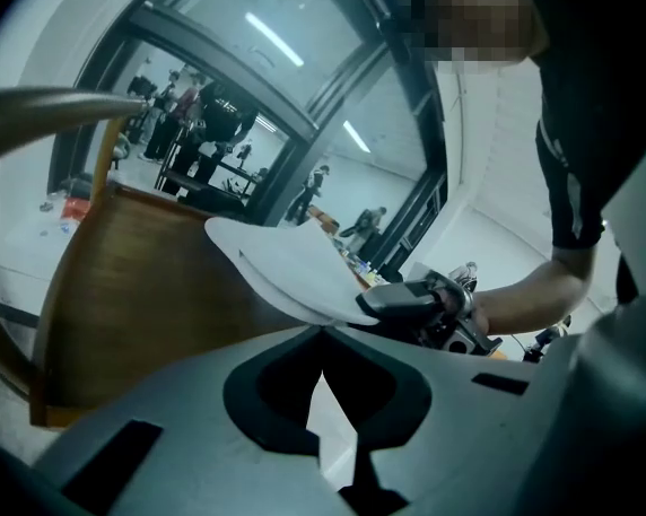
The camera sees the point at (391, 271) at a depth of 93.7 inches.
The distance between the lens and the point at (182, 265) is 6.6 inches.
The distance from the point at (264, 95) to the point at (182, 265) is 26.2 inches.
